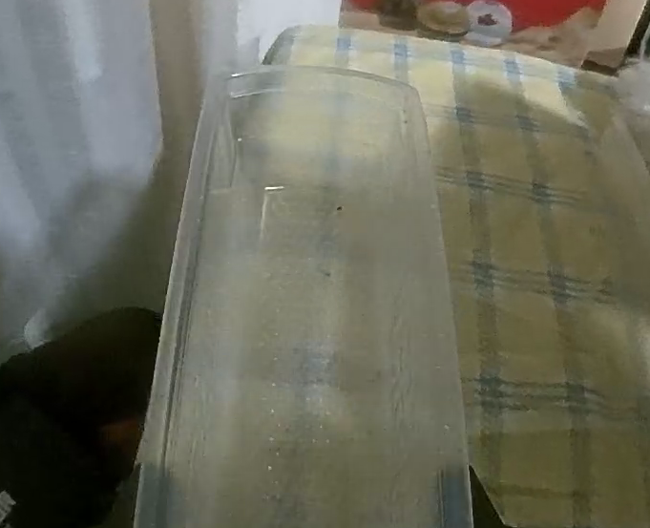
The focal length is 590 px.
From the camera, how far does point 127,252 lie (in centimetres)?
39.9

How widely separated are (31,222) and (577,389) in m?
0.31

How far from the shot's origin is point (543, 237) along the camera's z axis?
8.71 inches

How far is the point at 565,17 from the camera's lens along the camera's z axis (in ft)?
1.78

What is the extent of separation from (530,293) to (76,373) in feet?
1.03

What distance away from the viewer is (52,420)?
35.2 cm

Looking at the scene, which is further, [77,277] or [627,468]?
[77,277]

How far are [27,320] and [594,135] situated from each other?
364mm

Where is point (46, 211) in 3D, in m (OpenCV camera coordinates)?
(-0.170, -0.036, 0.336)

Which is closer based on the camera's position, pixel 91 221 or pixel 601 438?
pixel 601 438

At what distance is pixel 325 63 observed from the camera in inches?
11.06

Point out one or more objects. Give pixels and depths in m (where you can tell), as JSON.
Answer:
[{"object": "checked tablecloth", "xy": [554, 247], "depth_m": 0.218}, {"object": "long clear plastic tray", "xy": [306, 325]}]

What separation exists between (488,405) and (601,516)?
51 mm

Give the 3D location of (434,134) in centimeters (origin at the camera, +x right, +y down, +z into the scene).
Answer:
(4.8, -5.7, 25.3)

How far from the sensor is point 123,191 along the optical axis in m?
0.36

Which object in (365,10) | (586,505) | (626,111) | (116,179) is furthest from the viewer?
(365,10)

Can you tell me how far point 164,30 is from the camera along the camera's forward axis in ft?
0.95

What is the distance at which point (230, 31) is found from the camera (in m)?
0.28
